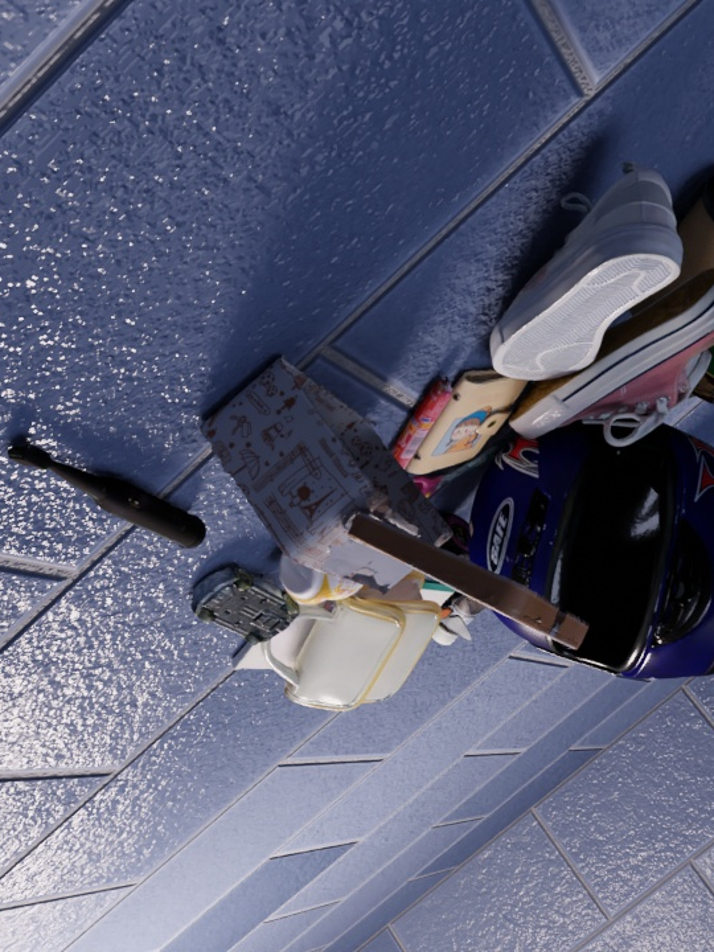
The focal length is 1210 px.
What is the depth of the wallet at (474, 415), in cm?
106.0
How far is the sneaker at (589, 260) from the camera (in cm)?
92.3
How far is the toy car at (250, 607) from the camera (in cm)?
106.2
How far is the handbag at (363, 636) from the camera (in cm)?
118.9
